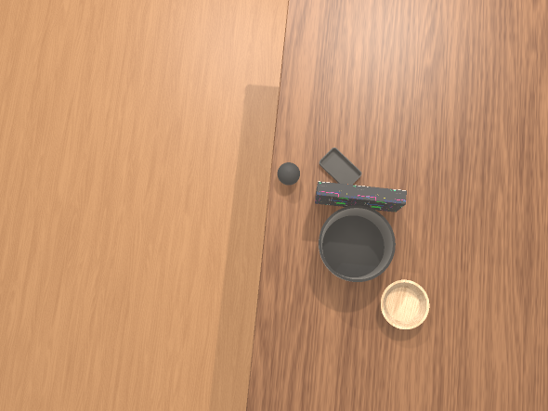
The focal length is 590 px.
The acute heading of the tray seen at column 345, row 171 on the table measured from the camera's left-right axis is 45°.
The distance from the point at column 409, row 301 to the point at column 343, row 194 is 0.241 m.
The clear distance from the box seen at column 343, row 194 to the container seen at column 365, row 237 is 0.006 m.
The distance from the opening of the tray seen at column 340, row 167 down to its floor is 0.009 m.
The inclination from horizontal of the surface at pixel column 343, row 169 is 0°.
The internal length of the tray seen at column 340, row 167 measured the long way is 0.072 m.
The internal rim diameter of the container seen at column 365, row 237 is 0.125 m.
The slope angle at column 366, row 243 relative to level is 0°.
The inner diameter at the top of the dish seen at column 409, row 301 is 0.079 m.
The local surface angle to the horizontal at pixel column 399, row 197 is 0°.
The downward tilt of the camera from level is 81°.
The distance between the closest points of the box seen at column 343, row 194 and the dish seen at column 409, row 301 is 0.126 m.
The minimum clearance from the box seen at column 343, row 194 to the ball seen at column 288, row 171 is 0.038 m.
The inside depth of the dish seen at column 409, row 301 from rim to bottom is 0.022 m.
